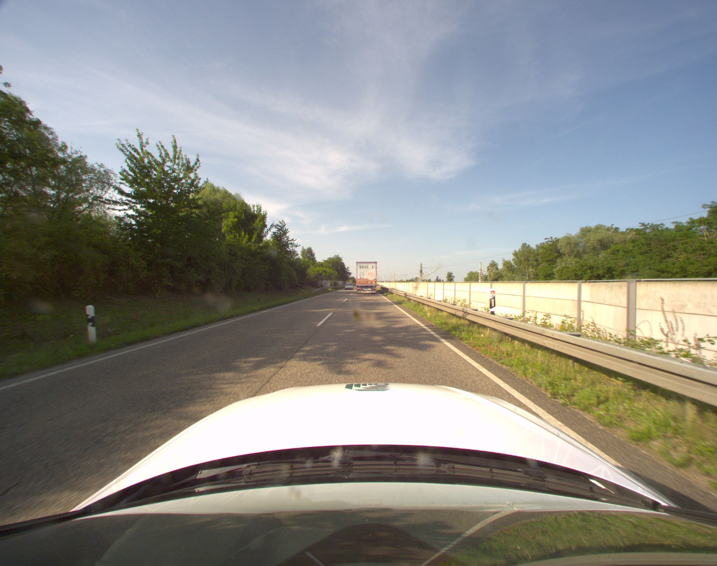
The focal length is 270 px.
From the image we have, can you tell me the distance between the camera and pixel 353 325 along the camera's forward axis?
9.47m

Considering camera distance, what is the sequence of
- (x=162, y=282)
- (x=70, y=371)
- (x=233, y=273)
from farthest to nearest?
(x=233, y=273), (x=162, y=282), (x=70, y=371)

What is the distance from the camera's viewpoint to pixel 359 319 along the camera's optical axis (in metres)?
11.2

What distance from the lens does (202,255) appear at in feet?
50.7

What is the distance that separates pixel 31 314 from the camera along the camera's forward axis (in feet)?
26.4

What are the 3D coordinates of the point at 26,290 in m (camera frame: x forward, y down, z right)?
(8.82, 0.29, -11.07)

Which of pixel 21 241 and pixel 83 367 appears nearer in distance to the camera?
pixel 83 367

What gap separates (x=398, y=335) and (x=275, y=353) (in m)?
3.47

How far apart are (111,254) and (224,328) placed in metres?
7.30

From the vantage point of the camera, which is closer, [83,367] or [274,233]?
[83,367]

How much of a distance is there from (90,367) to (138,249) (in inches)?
428

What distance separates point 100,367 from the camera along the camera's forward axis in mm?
4976

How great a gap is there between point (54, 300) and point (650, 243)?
6558 centimetres

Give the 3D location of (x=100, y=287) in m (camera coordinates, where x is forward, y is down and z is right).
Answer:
(11.17, 0.25, -10.97)

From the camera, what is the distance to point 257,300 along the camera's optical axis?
22.0 metres

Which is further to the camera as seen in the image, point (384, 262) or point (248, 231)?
point (384, 262)

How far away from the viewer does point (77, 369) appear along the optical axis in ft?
15.9

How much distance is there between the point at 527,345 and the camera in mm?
6037

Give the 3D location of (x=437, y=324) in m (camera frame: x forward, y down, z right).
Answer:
(9.30, 1.48, 2.57)

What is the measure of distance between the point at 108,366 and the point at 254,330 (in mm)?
3910

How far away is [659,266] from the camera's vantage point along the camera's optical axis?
127ft

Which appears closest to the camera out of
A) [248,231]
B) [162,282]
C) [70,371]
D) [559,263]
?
[70,371]

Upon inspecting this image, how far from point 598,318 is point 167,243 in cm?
2216
